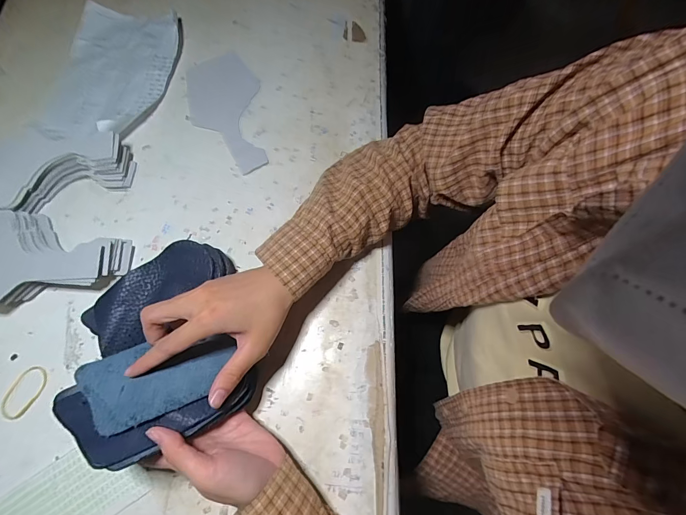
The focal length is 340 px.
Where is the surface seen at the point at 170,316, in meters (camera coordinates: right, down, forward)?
(-0.144, 0.049, 0.286)

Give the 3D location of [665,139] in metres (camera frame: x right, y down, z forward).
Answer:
(0.171, -0.063, 0.183)

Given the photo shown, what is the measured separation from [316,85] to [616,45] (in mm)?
344

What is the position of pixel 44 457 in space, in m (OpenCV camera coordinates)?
(-0.290, 0.193, 0.334)

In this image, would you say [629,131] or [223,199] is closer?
[629,131]

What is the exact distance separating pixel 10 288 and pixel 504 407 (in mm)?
491

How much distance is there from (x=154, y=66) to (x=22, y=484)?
0.515m

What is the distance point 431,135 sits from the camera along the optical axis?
0.342 meters

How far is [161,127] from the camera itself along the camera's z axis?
0.463 m

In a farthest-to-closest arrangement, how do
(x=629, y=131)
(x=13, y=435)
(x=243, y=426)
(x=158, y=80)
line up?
1. (x=158, y=80)
2. (x=13, y=435)
3. (x=243, y=426)
4. (x=629, y=131)

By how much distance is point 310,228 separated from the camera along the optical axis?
333mm

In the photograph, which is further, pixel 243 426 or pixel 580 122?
pixel 243 426

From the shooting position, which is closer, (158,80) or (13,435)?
(13,435)

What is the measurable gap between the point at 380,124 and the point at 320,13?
23.1 centimetres

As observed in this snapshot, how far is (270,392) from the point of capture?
343mm

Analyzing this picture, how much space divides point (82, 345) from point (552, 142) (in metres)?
0.480

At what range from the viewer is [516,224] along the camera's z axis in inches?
10.34

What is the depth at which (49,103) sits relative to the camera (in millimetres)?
485

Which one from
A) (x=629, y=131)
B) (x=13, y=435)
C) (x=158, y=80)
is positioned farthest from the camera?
(x=158, y=80)

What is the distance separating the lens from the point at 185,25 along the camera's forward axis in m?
0.527

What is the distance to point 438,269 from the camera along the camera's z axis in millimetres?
418

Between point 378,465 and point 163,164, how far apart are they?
0.429 m

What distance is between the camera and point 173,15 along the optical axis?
52.0 centimetres
